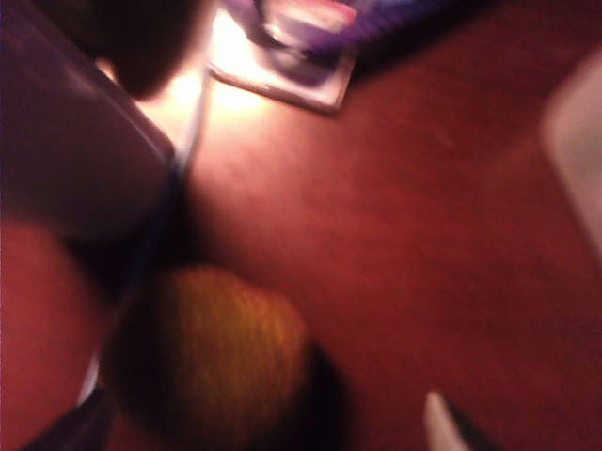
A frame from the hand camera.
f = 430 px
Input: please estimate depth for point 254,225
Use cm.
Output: approximately 17.9 cm
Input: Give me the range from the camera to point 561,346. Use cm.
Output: approximately 16.1 cm
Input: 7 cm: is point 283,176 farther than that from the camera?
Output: yes
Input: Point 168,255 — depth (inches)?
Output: approximately 7.1 in
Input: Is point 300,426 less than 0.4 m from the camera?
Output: yes
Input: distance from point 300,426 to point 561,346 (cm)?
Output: approximately 10.3 cm
